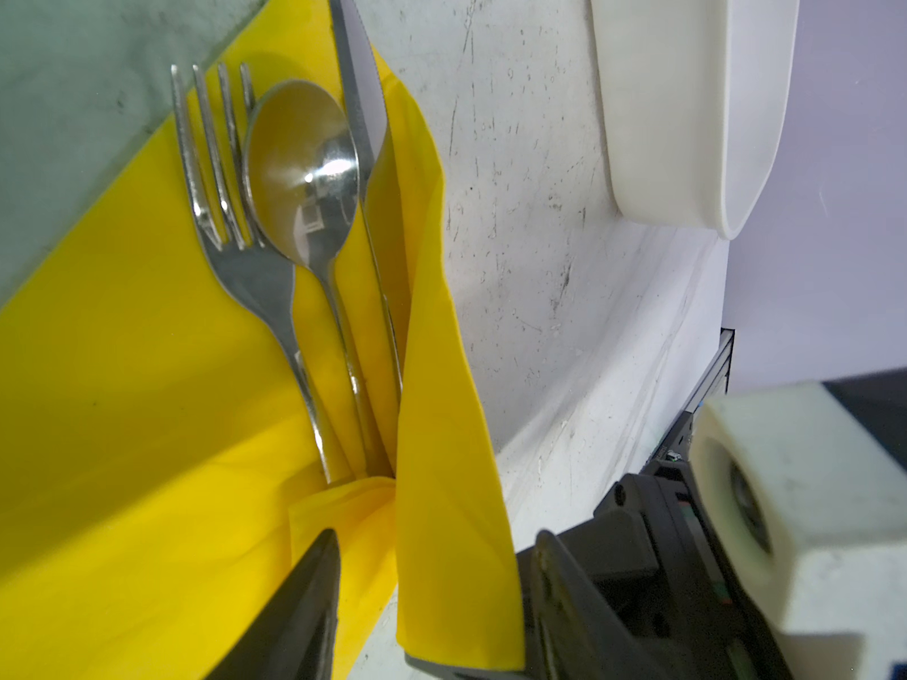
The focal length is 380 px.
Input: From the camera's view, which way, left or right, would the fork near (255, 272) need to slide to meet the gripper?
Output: right
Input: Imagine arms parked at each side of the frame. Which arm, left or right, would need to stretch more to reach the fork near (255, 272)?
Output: right
